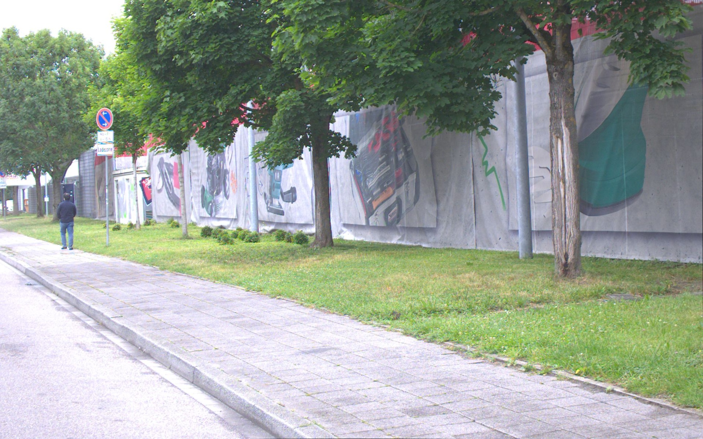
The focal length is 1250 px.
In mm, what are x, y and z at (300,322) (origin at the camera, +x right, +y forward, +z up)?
(-531, 13797, -1178)

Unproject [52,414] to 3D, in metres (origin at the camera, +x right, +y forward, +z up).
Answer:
(-2.18, 9.22, -1.46)

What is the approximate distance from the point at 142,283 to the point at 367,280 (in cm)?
517

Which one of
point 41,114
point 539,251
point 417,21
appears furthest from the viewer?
point 41,114

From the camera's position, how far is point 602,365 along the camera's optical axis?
29.9ft

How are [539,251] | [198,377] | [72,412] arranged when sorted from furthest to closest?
1. [539,251]
2. [198,377]
3. [72,412]

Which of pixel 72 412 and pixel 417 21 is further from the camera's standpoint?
pixel 417 21

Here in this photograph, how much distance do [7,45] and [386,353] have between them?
58347mm

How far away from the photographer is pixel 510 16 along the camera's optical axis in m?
15.8

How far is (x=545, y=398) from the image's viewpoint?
8512mm

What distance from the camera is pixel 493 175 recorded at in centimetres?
2267

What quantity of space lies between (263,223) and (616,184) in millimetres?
17444

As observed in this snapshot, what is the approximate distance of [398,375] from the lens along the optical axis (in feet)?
32.4

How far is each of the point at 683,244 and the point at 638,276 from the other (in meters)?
1.53

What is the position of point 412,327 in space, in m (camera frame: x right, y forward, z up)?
(0.63, 12.47, -1.11)

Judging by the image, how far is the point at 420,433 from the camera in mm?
7678

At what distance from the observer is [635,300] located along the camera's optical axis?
13.8 m

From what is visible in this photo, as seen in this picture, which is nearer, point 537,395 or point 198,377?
point 537,395

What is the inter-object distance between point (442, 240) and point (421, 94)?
31.7 ft

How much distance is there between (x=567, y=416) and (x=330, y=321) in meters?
6.11

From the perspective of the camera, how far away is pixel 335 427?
8.05 metres

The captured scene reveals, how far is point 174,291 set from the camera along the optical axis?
19.1 meters

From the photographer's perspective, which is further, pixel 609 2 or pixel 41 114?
pixel 41 114
